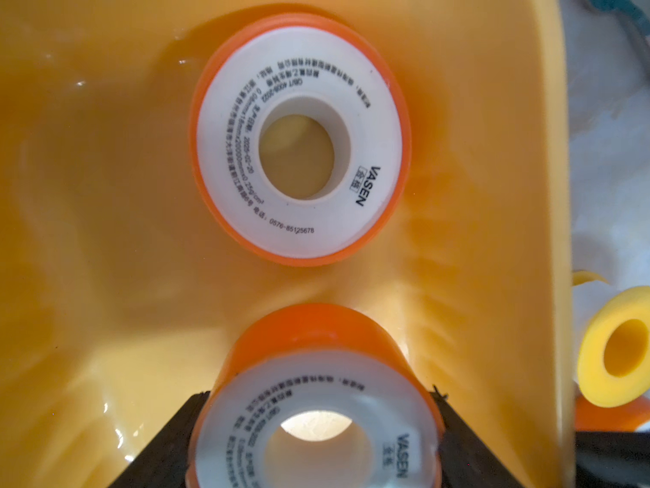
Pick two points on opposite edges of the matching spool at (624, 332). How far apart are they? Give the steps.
True size ≈ 5.6 cm
Edges: (624, 290), (626, 403)
Apparent size = √((626 - 624)² + (403 - 290)²) = 113 px
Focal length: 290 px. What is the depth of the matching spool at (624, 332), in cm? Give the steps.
Distance from the camera = focal length · true size / apparent size = 290 · 5.6 / 113 = 14.4 cm
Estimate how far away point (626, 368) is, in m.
0.142
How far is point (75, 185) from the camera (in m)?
0.102
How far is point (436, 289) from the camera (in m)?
0.118
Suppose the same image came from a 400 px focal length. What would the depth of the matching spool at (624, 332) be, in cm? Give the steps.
Distance from the camera = focal length · true size / apparent size = 400 · 5.6 / 113 = 19.8 cm
